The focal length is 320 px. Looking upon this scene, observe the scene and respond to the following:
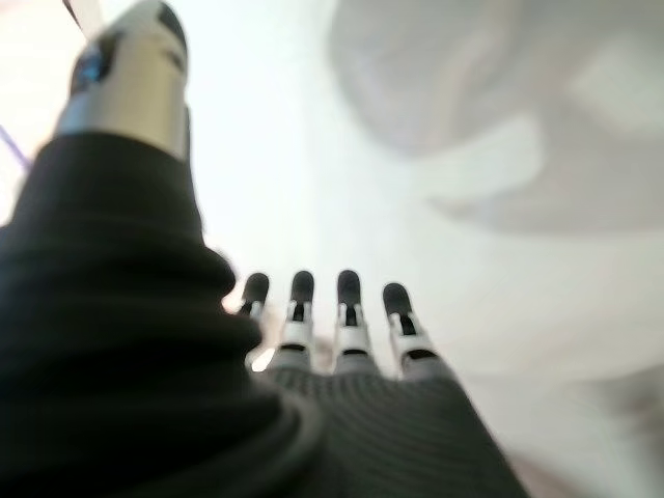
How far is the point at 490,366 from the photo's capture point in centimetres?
42.9

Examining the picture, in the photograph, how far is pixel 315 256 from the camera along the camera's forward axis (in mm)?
448

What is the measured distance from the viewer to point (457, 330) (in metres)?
0.42

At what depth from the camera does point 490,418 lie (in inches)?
18.88

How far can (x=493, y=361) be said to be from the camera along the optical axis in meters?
0.42

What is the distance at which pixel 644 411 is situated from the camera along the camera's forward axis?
0.37m

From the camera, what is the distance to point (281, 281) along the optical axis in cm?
54.0

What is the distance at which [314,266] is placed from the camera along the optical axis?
46.3cm
